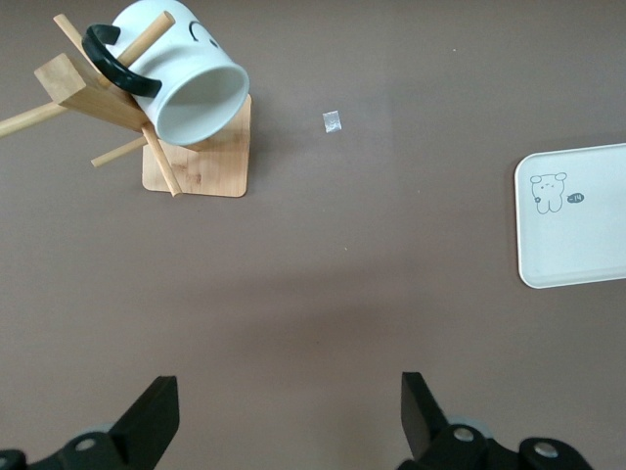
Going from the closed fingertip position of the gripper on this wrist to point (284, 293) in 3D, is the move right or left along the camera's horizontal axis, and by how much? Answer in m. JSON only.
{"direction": "left", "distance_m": 0.041}

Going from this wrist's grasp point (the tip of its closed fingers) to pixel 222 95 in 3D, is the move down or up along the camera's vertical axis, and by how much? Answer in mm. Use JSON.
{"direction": "up", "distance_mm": 192}

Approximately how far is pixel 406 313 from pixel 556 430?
0.349 metres

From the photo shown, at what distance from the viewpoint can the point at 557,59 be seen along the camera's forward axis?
58.1 cm

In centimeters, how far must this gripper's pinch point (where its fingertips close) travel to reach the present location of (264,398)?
52.4

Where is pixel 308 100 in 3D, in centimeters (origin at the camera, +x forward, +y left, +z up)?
(57.9, 1.1, 21.3)

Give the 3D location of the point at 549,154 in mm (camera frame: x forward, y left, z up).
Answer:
(598, -371, 135)

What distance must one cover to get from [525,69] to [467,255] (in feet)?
0.989

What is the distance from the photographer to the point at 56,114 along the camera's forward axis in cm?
27.7

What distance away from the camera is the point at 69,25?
308 millimetres

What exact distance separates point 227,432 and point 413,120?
0.600 m

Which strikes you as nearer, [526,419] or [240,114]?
[240,114]

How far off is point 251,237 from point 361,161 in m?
0.210

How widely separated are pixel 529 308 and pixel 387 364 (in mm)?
256

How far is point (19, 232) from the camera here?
23.36 inches

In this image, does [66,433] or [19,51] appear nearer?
[19,51]

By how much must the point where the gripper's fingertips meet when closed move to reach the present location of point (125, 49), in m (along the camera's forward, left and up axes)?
(0.110, 0.129, 0.201)

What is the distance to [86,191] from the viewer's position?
588mm

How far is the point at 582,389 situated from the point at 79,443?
2.591 feet

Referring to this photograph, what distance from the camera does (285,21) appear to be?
1.849 feet

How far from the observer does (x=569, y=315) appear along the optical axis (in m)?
0.635

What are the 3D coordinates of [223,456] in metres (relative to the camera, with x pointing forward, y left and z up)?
(0.652, 0.160, -0.376)

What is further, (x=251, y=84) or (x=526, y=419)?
(x=526, y=419)

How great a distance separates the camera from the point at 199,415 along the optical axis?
64.0 centimetres

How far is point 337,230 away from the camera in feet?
1.990
